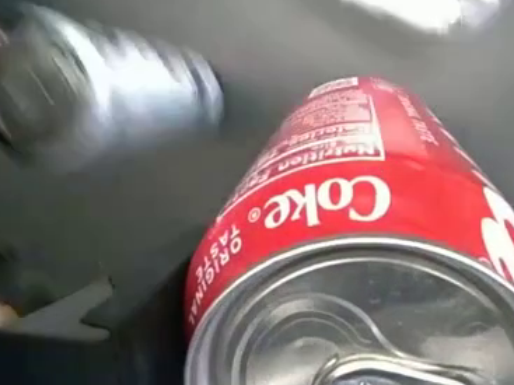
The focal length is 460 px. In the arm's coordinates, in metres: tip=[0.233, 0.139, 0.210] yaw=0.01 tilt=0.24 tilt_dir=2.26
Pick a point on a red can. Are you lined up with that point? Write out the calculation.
Red can: pixel (377, 282)
Spot straight below the gripper: (358, 236)
Error right in the picture: about 0.005 m
Error up in the picture: about 0.010 m (as if seen from straight overhead; perspective puts the point's pixel below the landing spot)
Picture right, in the arm's axes = (cos(yaw), sin(yaw)) = (cos(0.01), sin(0.01)) = (1.000, 0.010)
Picture up, in the arm's axes = (-sin(yaw), cos(yaw)) = (-0.010, 1.000)
Move = error right * picture right + error up * picture up = 0.005 * (1.000, 0.010) + 0.010 * (-0.010, 1.000) = (0.005, 0.010) m
New position = tip + move = (0.233, 0.139) + (0.005, 0.010) = (0.238, 0.149) m
Distance to move = sqrt(0.005^2 + 0.010^2) = 0.011 m
Lined up (within 0.02 m)? 0.011 < 0.02, so yes
